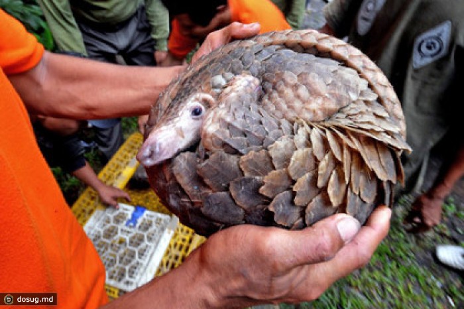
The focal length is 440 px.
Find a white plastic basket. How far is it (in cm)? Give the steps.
Location: (130, 243)
Opposite edges: (125, 291), (134, 207)
Span in pixels = sqrt((134 - 125)**2 + (291 - 207)**2) = 84 px
Real span ~ 24.0 cm
Depth = focal length * real span / span in pixels = 440 * 24.0 / 84 = 125.7 cm
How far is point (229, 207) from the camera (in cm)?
73.2
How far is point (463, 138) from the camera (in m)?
1.08
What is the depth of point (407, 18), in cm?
101.8
